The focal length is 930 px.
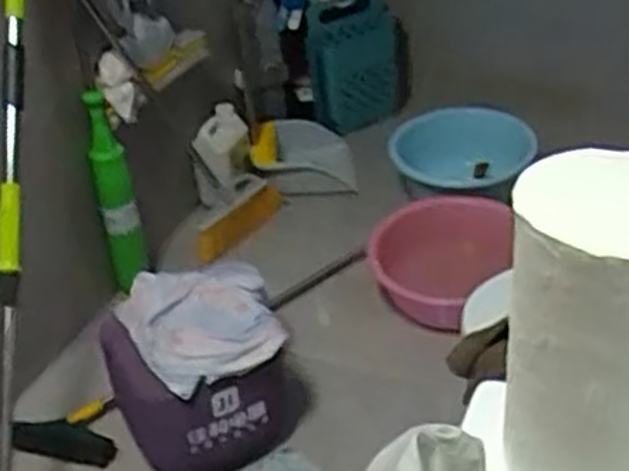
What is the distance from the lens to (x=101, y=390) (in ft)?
5.912

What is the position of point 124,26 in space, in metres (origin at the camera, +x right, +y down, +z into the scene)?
(-0.387, -0.426, 1.901)

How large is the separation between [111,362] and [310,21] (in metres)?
1.195

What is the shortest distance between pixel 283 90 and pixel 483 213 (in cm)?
64.8

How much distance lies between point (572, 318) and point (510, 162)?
1.758 meters

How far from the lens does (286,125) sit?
241.4cm

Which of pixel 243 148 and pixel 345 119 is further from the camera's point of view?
pixel 345 119

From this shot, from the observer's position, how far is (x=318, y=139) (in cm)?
247.4

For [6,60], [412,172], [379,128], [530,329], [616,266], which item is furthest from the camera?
[379,128]

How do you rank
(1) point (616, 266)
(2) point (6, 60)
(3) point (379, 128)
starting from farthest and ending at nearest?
(3) point (379, 128), (2) point (6, 60), (1) point (616, 266)

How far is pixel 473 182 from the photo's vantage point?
2.171 m

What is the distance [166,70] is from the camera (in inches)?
82.50

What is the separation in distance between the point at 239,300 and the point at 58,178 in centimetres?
45.0

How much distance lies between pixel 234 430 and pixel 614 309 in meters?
1.236

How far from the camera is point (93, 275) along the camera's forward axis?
1.939 metres

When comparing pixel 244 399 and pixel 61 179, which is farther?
pixel 61 179

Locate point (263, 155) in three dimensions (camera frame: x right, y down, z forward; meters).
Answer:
(-0.129, -0.203, 2.361)

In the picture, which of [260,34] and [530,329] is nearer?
[530,329]

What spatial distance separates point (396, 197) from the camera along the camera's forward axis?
2.303 metres

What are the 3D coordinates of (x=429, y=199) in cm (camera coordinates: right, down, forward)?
(27.8, -8.7, 224.4)

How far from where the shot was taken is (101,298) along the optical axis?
194.8cm

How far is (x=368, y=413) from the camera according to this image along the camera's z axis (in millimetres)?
1706

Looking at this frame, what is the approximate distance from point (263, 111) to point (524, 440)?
1997 millimetres
